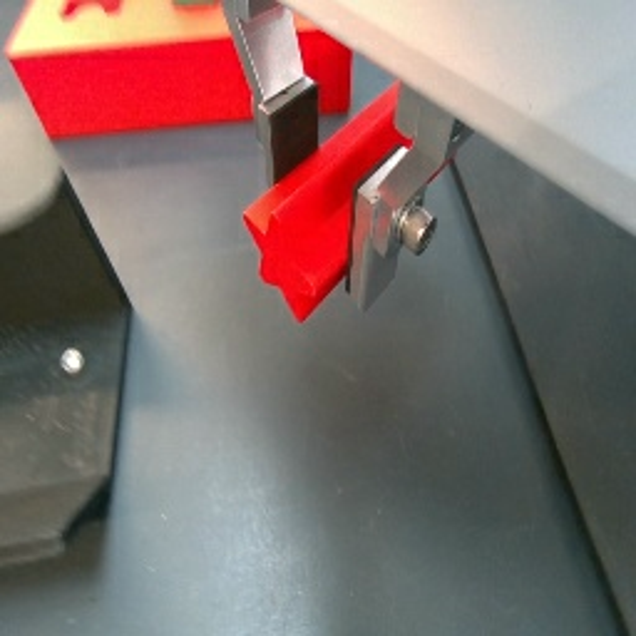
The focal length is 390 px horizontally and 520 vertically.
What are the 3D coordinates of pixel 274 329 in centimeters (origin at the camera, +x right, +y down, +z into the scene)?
(-2.0, 0.5, 21.4)

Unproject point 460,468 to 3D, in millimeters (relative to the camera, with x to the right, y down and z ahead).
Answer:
(70, 52, 179)

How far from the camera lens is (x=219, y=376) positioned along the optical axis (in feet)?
0.665

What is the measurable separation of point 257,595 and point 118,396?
99 mm

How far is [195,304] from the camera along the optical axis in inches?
8.76

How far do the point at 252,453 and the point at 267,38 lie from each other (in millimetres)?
132

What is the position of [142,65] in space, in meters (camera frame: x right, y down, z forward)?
(-0.114, -0.129, 0.262)

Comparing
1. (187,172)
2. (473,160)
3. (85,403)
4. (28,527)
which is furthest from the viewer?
(187,172)

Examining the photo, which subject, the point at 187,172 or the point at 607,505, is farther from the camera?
the point at 187,172

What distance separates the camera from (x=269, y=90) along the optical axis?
135 millimetres

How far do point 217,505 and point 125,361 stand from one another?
0.262 feet

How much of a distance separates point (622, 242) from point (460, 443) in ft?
0.324

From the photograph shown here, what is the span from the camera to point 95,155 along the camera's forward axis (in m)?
0.281

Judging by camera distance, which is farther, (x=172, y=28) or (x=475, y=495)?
(x=172, y=28)

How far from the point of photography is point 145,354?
0.209 m

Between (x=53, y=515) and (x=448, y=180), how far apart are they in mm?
257

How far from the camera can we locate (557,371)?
18.1 cm

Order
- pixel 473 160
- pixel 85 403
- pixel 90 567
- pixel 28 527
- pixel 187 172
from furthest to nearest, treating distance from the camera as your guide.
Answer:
pixel 187 172
pixel 473 160
pixel 85 403
pixel 90 567
pixel 28 527

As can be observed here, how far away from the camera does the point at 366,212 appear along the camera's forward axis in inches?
4.53

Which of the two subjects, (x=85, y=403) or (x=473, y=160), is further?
(x=473, y=160)

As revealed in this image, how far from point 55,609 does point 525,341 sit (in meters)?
0.232

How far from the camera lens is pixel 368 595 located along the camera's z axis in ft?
0.519

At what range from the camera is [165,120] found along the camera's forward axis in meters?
0.289
